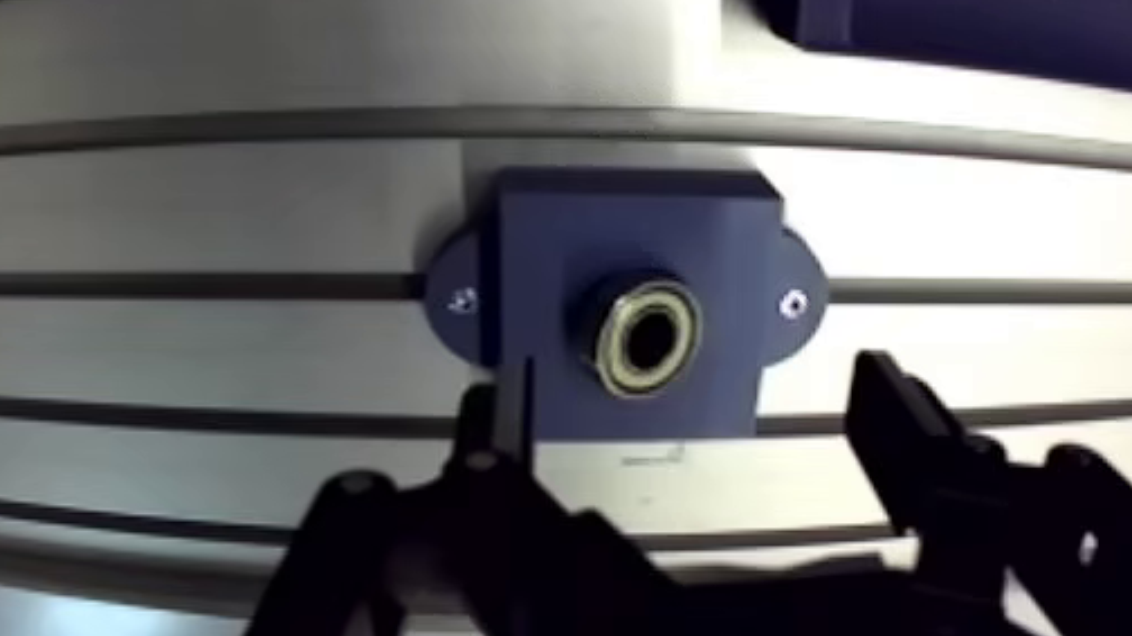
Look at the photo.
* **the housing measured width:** 8 cm
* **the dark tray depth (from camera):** 22 cm
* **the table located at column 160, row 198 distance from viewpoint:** 24 cm
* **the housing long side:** 12 cm
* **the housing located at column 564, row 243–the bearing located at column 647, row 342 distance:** 3 cm
